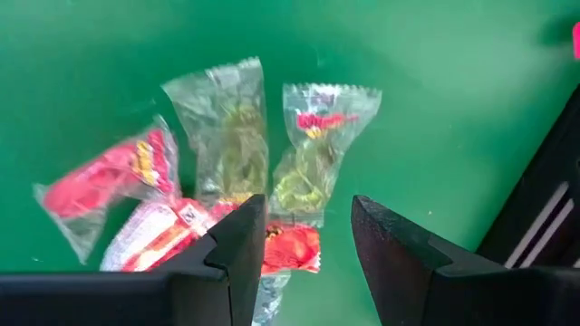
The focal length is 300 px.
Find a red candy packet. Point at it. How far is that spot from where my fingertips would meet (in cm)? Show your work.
Where the fingertips would meet: pixel (317, 211), depth ≈ 10.9 cm
Red candy packet: pixel (131, 171), depth ≈ 12.2 cm
Ahead = object depth − fingertip depth = 12.2 − 10.9 = 1.3 cm
Right of the fingertips ≈ -7.5 cm
Down from the fingertips ≈ -1.4 cm
Straight-line distance = √(ahead² + right² + down²) = √(1.3² + (-7.5)² + (-1.4)²) = 7.7 cm
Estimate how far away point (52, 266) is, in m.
0.155
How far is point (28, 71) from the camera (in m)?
0.108
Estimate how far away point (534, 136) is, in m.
0.153
